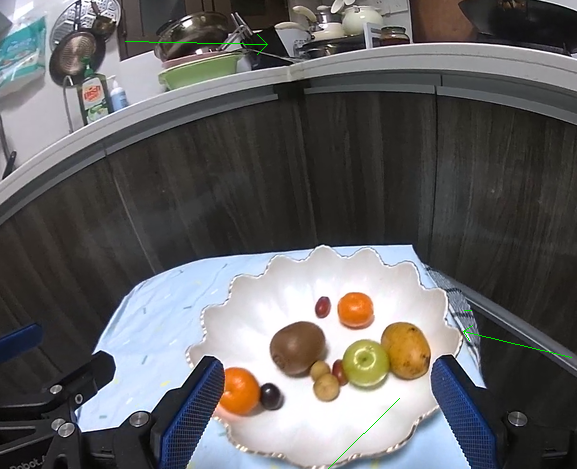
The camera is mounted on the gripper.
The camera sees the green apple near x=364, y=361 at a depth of 25 cm.
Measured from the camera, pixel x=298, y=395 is 28 cm away.
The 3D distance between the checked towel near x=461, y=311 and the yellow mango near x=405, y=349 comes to 14 cm.
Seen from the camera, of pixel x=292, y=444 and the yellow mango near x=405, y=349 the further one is the yellow mango near x=405, y=349.
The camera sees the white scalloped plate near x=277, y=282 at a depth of 39 cm.
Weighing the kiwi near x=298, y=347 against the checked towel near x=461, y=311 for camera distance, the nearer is the kiwi.
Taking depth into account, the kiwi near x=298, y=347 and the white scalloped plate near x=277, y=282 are 12 cm apart.
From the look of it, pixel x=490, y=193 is 33 cm from the camera.
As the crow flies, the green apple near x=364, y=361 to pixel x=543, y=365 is 35 cm.
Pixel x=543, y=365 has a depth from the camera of 30 cm.
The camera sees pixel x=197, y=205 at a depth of 64 cm.
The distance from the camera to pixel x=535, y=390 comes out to 31 cm.
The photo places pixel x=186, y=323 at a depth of 42 cm.
